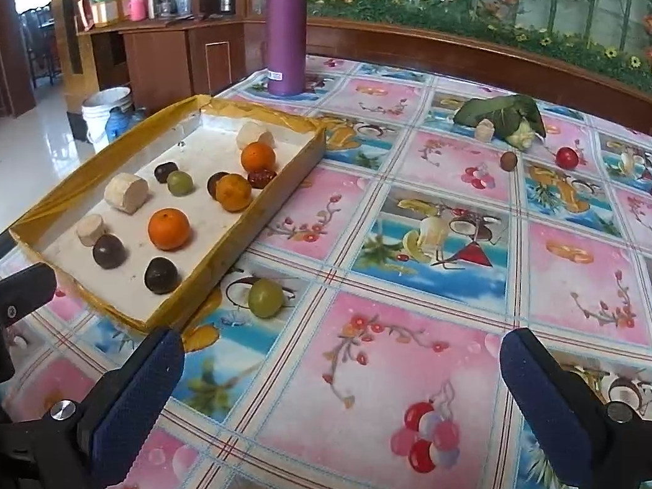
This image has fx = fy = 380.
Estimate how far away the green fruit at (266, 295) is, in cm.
25.3
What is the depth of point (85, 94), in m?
1.85
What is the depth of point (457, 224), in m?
0.34
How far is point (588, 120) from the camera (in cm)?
54.1
